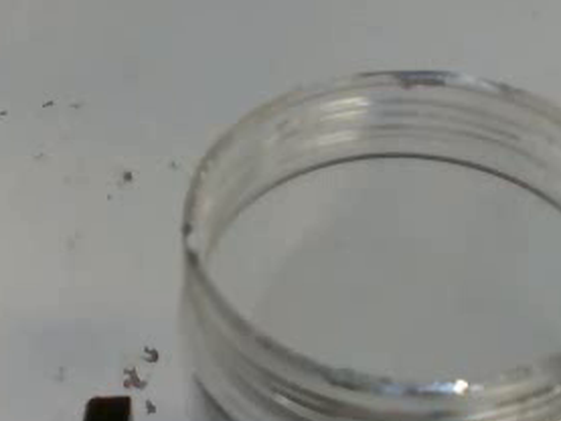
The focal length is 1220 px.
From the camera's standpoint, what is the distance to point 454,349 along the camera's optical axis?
0.196m

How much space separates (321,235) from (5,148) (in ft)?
0.941

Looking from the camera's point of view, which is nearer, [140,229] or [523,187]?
[523,187]

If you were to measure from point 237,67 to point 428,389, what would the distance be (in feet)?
1.144

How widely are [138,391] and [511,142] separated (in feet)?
0.700

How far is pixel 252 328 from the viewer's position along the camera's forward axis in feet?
0.497

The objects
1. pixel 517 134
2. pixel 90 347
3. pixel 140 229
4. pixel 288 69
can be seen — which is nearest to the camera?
pixel 517 134

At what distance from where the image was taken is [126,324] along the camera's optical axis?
1.281ft

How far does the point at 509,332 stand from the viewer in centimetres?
19.4

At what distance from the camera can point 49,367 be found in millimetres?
379

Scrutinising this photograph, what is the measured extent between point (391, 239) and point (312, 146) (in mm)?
21

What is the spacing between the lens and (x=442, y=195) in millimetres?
191

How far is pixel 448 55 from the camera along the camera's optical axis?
19.07 inches

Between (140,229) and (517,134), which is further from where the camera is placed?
(140,229)

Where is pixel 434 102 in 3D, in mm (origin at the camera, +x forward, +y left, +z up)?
(183, -22, 16)

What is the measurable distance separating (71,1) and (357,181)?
35.7 cm

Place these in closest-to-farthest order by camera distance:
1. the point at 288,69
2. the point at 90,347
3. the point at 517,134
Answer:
the point at 517,134
the point at 90,347
the point at 288,69

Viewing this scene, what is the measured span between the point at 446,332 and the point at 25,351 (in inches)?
8.57

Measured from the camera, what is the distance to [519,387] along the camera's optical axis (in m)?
0.148

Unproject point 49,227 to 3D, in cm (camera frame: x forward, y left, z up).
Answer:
(42.4, 8.1, -0.6)

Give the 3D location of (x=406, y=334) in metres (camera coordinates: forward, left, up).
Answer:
(0.197, -0.020, -0.020)

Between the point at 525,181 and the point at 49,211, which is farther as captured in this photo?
the point at 49,211

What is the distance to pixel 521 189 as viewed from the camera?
0.185 m
